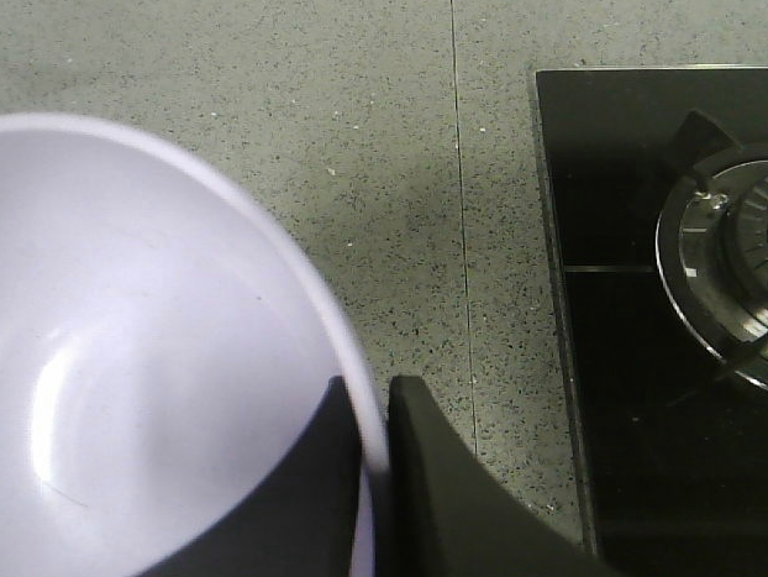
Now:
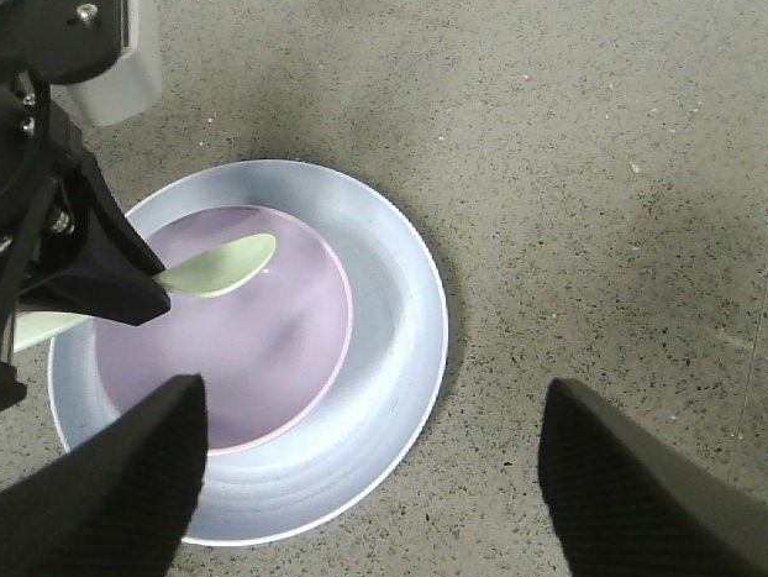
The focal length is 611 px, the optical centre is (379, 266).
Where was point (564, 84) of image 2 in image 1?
[251, 111]
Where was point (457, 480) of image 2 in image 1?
hidden
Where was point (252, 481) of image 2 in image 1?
out of view
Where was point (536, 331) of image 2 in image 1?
hidden
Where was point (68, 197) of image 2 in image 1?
out of view
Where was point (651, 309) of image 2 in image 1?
[376, 295]
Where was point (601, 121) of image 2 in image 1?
[293, 136]
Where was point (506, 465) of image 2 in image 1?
hidden
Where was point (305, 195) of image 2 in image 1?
hidden
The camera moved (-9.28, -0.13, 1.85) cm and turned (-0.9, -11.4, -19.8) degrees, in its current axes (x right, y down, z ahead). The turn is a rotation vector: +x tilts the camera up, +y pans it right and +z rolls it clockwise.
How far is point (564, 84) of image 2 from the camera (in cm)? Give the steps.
Same point in image 1: (251, 111)
Lens distortion: small
Corrected for the turn = (251, 111) rotated by (0.9, 11.4, 19.8) degrees = (433, 90)
Shift in x = 433 - 564 = -131 px
Pixels from centre = 433 - 379 = 54 px
Depth = (focal length · move right - pixels from centre · move ahead) / shift = (611 · (-9.28) - 54 · 1.85) / (-131) = (-5670.08 - 99.9) / (-131) = -5769.98 / (-131) = 44.0 cm
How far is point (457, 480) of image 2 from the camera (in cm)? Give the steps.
Same point in image 1: hidden, so can't triangulate
Estimated depth ≈ 33.0 cm
